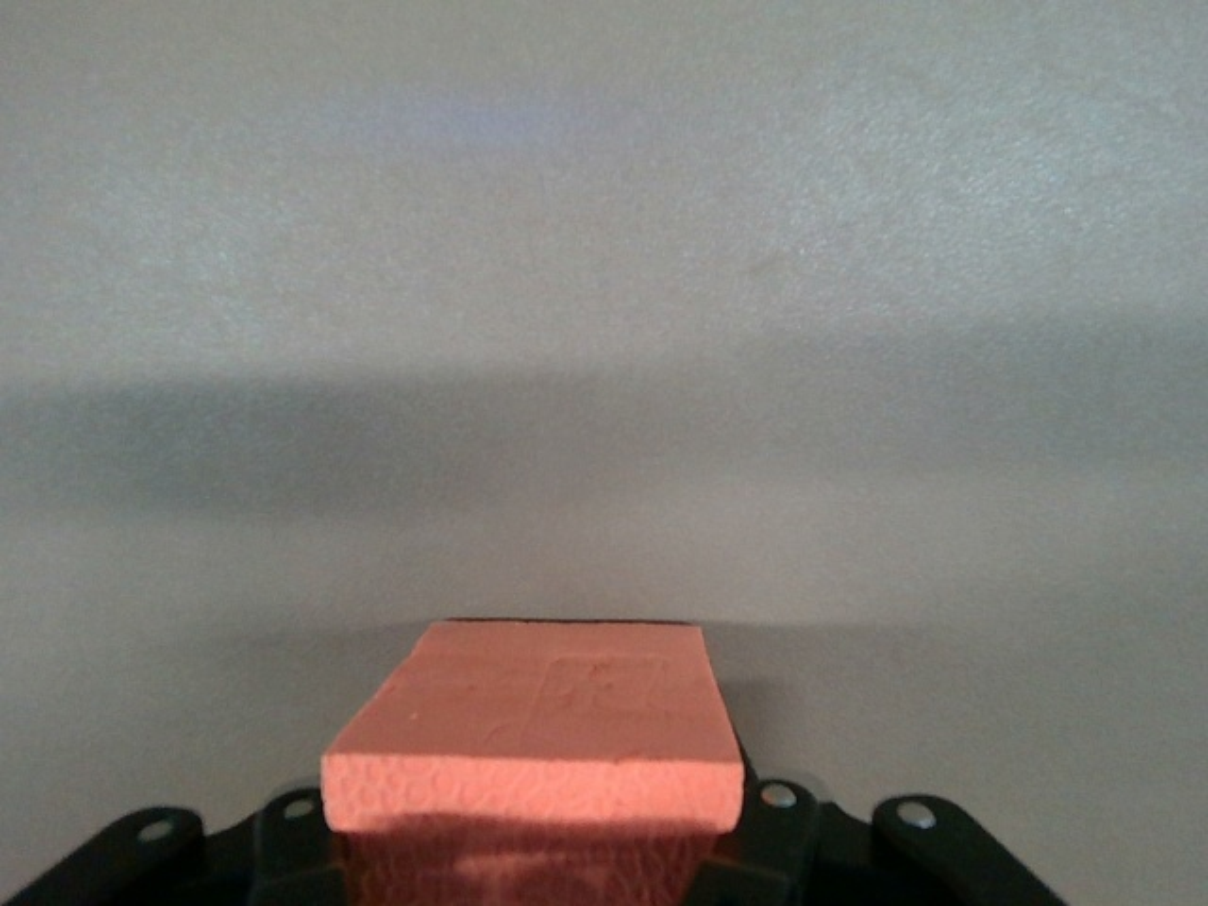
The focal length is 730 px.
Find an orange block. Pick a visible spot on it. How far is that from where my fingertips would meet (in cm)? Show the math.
Where the fingertips would meet: pixel (560, 722), depth ≈ 16.4 cm
Orange block: pixel (535, 763), depth ≈ 10.0 cm
Forward = object depth − fingertip depth = 10.0 − 16.4 = -6.4 cm
Right of the fingertips ≈ 0.1 cm
Down from the fingertips ≈ -1.7 cm
Total distance = √(forward² + right² + down²) = √((-6.4)² + 0.1² + (-1.7)²) = 6.6 cm
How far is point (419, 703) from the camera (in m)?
0.12
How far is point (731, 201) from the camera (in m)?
0.15
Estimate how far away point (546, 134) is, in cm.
14.7
